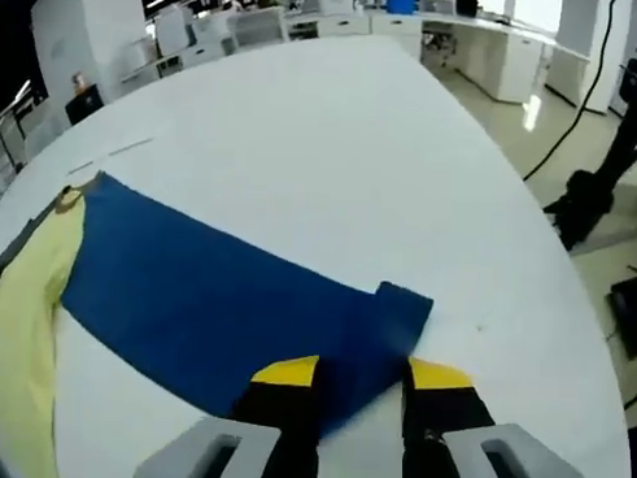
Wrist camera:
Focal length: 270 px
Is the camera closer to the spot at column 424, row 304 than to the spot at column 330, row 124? Yes.
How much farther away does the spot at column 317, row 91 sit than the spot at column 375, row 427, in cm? 27.1 centimeters.
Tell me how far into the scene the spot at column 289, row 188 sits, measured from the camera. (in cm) 22.7 centimeters.
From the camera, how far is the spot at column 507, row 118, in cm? 181.7 centimeters.
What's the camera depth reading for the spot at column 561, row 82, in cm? 192.0 centimeters.
